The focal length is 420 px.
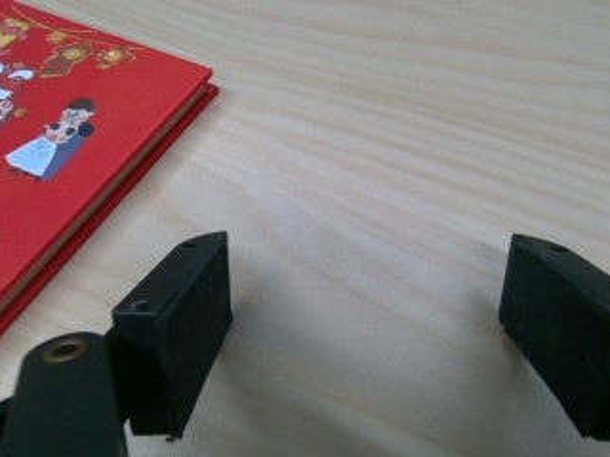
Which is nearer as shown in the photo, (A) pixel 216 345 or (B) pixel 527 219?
(A) pixel 216 345

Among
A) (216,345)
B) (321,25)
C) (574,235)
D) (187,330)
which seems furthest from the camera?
(321,25)

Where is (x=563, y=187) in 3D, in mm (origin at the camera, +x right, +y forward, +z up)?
(78, 121, 12)

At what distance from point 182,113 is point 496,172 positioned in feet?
0.328

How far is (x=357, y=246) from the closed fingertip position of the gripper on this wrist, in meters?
0.004

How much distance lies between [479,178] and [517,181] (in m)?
0.012

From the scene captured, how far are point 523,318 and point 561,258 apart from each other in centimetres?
1.5

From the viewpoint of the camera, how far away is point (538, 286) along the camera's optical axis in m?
0.078

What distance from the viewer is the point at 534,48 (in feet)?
0.507

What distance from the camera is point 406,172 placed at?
0.126 metres

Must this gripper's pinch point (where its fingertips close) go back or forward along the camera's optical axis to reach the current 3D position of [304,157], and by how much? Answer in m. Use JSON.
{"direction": "forward", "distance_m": 0.019}

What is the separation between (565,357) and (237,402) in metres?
0.068

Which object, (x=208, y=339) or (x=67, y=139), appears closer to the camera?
(x=208, y=339)

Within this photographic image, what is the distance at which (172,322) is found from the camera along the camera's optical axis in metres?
0.064

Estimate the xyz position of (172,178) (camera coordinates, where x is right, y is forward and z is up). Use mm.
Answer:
(-40, 129, 15)

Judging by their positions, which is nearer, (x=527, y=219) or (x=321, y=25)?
(x=527, y=219)

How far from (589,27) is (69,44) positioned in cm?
19.7

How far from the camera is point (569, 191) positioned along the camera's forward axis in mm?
120

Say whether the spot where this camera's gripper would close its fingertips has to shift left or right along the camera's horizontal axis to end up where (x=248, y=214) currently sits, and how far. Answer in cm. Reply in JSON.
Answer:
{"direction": "left", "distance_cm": 3.0}

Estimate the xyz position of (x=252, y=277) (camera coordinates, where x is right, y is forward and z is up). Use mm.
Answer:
(-14, 110, -13)

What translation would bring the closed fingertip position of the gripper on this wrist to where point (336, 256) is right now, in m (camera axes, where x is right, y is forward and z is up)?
(-0.006, 0.001, 0.001)

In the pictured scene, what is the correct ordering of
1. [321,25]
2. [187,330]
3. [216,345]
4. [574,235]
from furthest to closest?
1. [321,25]
2. [574,235]
3. [216,345]
4. [187,330]

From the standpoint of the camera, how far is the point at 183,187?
12.7 centimetres

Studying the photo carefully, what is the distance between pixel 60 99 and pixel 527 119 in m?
0.151

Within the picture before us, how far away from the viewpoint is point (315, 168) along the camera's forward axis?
12.9 cm

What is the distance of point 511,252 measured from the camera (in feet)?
0.283

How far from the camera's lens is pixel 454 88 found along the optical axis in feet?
0.475
